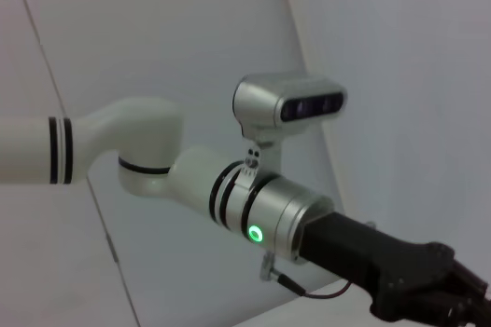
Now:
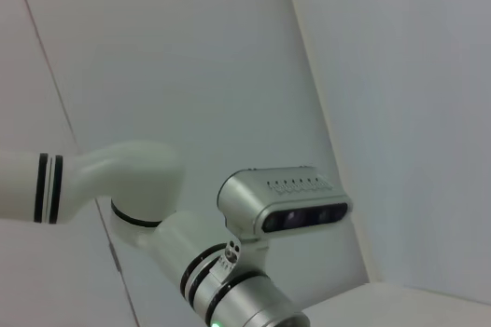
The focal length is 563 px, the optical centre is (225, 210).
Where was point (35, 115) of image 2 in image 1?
[32, 108]
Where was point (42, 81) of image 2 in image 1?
[38, 75]
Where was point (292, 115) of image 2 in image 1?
hidden
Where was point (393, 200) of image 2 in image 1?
[386, 192]
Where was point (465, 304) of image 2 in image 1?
hidden
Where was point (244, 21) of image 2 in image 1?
[238, 15]
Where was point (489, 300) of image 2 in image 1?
hidden
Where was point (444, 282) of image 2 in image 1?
hidden
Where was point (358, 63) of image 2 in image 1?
[352, 57]
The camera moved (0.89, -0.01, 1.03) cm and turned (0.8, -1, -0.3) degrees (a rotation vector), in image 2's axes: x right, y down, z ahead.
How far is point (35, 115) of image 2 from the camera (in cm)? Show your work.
In image 1: (32, 108)
Lens distortion: small
Corrected for the turn = (32, 108) rotated by (-0.8, 1, 0.3) degrees = (44, 116)
Parallax in x = 44 - 35 = 9 px, too small to triangulate
Depth by eye ≈ 76.8 cm
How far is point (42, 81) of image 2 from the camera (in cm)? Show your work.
In image 1: (38, 75)
Lens distortion: small
Corrected for the turn = (38, 75) rotated by (-0.8, 1, 0.3) degrees = (50, 83)
Parallax in x = 50 - 42 = 8 px, too small to triangulate
Depth by eye ≈ 76.9 cm
